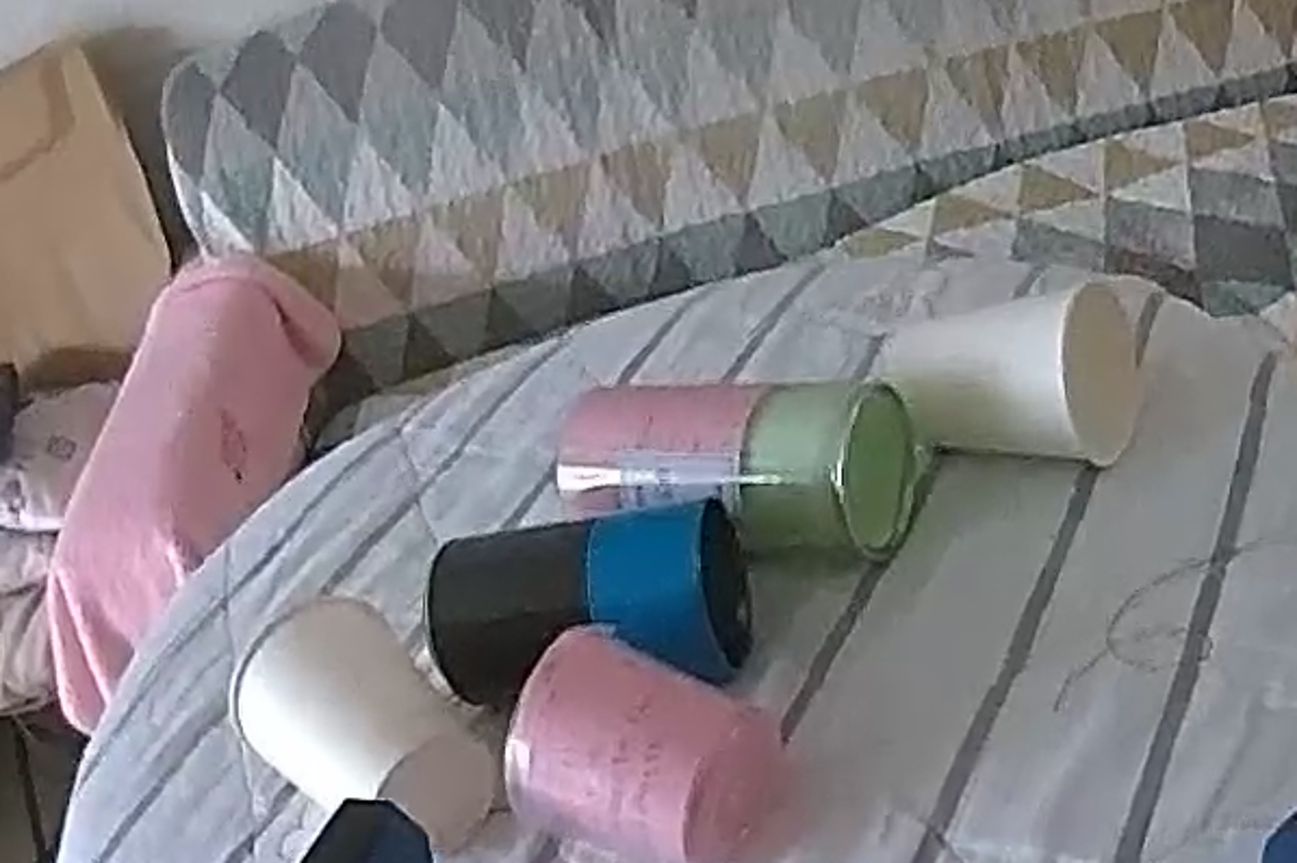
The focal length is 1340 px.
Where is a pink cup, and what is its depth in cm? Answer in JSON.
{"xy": [643, 746], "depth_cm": 38.4}
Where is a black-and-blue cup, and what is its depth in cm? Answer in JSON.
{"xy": [595, 597], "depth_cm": 45.4}
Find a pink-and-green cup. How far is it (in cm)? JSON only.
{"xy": [747, 460], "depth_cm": 49.6}
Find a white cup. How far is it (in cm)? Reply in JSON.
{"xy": [356, 731], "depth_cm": 41.8}
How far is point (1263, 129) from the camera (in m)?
1.54
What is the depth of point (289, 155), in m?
1.45
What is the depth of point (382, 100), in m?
1.46
